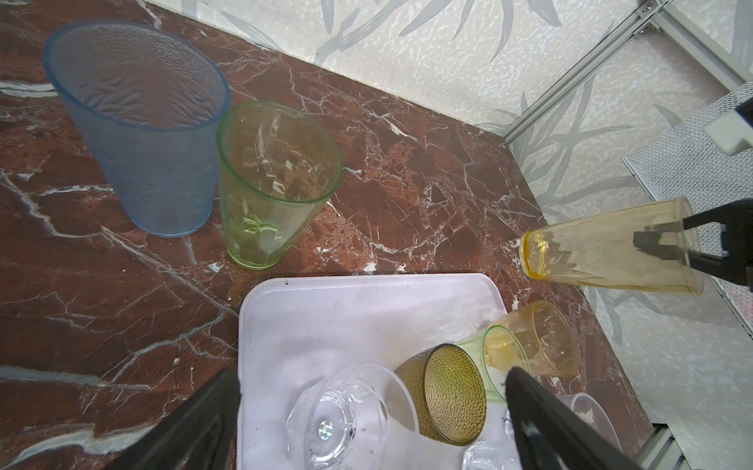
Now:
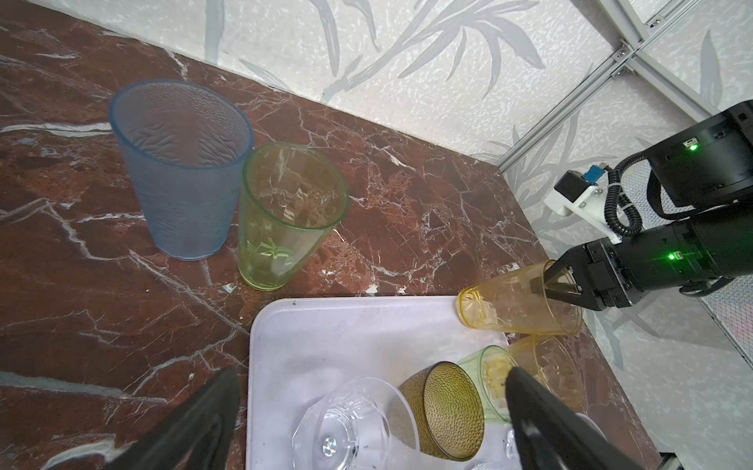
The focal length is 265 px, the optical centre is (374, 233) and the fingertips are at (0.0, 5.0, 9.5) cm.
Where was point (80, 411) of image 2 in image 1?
[54, 401]
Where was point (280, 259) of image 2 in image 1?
[268, 235]
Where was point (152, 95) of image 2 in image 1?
[103, 40]
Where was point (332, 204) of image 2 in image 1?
[324, 175]
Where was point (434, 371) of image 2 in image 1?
[435, 353]
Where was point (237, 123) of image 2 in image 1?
[211, 78]
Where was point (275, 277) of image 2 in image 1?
[264, 255]
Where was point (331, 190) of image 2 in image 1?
[323, 159]
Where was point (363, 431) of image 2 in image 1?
[361, 414]
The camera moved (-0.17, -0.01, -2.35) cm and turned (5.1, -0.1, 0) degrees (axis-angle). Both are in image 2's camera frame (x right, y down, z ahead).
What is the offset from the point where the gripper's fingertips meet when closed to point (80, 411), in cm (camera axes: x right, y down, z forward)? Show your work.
Same point in image 1: (54, 401)
Lens distortion: small
With the camera's turn undone = (54, 401) rotated by (-5.1, 0.1, 0) degrees = (35, 436)
Disparity in x = 35 − 80 = -45 px
Pixels from centre = 35 − 374 = -339 px
Depth = (focal length × move right − pixels from centre × move ahead) / disparity = (265 × (-0.17) − (-339) × (-2.35)) / (-45) = (-45.05 − 796.65) / (-45) = -841.7 / (-45) = 18.7 cm
Right of the camera ≈ -20.8 cm
Down from the camera ≈ 11.8 cm
From the fingertips = (right, down, depth) − fingertips = (-20.8, 11.8, 18.7) − (0.0, 5.0, 9.5) = (-20.8, 6.8, 9.2) cm
Between the fingers? no
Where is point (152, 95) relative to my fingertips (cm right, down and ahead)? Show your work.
Same point in image 1: (103, 40)
Lens distortion: small
With the camera's turn undone = (103, 40) rotated by (-5.1, 0.1, 0) degrees = (119, 74)
Disparity in x = 119 − 152 = -33 px
Pixels from centre = 119 − 374 = -255 px
Depth = (focal length × move right − pixels from centre × move ahead) / disparity = (265 × (-0.17) − (-255) × (-2.35)) / (-33) = (-45.05 − 599.25) / (-33) = -644.3 / (-33) = 19.5 cm
Right of the camera ≈ -16.4 cm
Down from the camera ≈ -9.6 cm
From the fingertips = (right, down, depth) − fingertips = (-16.4, -9.6, 19.5) − (0.0, 5.0, 9.5) = (-16.4, -14.6, 10.0) cm
Between the fingers? no
